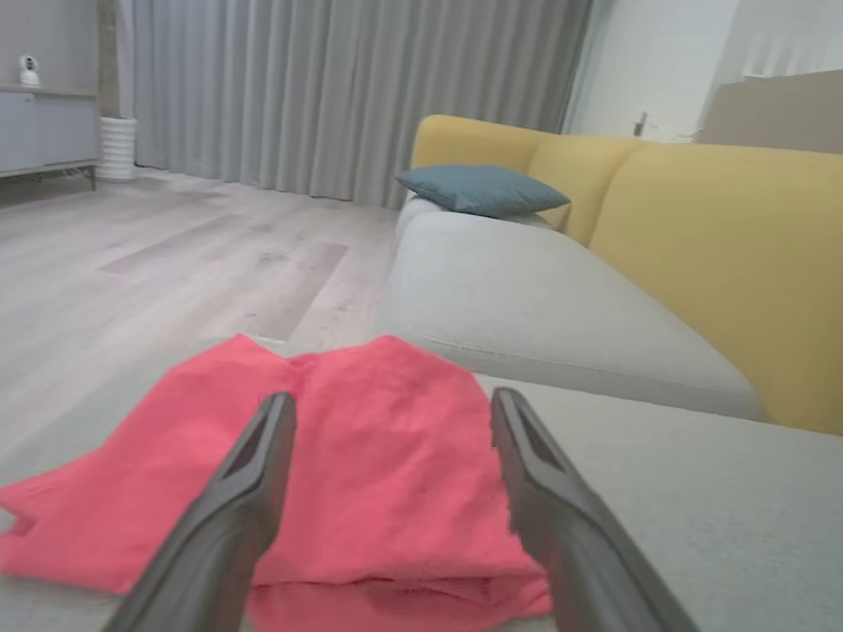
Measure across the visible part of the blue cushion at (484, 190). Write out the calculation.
Real size ~ 63.9 cm
Edge pixels: (397, 177), (567, 203)
Size in the image = sqrt((567 - 397)**2 + (203 - 177)**2) = 172 px
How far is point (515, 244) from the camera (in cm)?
123.3
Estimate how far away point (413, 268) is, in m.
0.983
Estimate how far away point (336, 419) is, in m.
0.245
